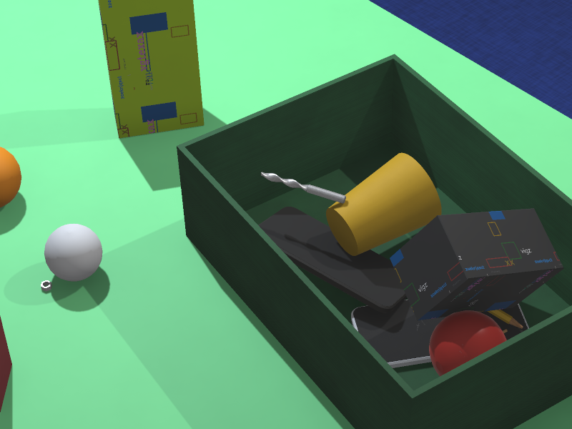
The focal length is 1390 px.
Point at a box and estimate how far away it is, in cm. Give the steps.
Location: (475, 262)
Opposite edges: (395, 272), (554, 250)
Size in the image = √((554 − 395)² + (272 − 250)²) = 161 px
Real size ≈ 14.7 cm
Distance = focal length × real size ÷ size in the image = 1390 × 14.7 ÷ 161 = 126.9 cm
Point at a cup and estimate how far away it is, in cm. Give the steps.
Location: (385, 206)
Opposite edges: (337, 241), (429, 177)
Size in the image = √((429 − 337)² + (241 − 177)²) = 112 px
Real size ≈ 11.0 cm
Distance = focal length × real size ÷ size in the image = 1390 × 11.0 ÷ 112 = 136.5 cm
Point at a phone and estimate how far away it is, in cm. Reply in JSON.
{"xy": [334, 261], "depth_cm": 134.4}
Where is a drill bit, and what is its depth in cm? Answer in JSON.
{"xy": [307, 188], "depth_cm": 133.5}
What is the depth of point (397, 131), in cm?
149.2
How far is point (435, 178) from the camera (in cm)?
146.3
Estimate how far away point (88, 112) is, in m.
1.58
